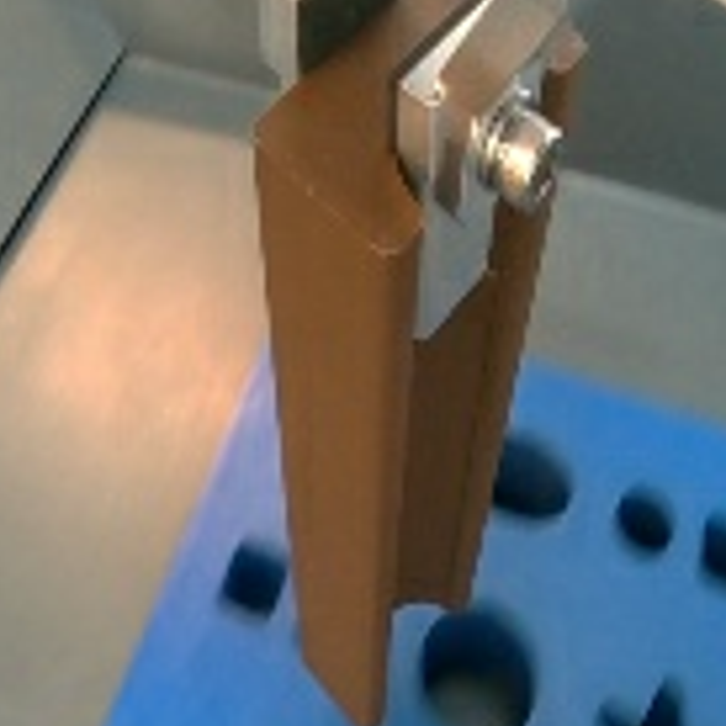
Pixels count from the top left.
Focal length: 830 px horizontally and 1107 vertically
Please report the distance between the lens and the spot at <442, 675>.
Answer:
334 mm
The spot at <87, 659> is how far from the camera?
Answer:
353 mm
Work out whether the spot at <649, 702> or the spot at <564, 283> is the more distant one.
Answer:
the spot at <564, 283>
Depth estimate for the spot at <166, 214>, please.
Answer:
477 mm
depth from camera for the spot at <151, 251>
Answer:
464 mm
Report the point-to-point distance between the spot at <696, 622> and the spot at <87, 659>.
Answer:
248 mm
